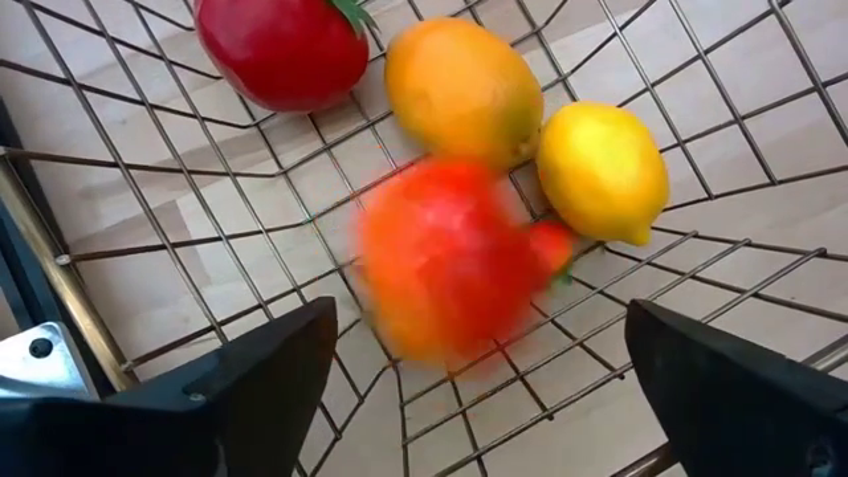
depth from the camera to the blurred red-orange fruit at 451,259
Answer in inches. I'd estimate 6.1 inches.
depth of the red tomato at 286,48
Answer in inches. I'd estimate 6.5 inches.
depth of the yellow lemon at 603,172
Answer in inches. I'd estimate 6.9 inches.
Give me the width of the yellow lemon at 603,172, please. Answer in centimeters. Just about 5.6 centimeters.
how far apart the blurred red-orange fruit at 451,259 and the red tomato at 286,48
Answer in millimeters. Close to 102 millimeters.
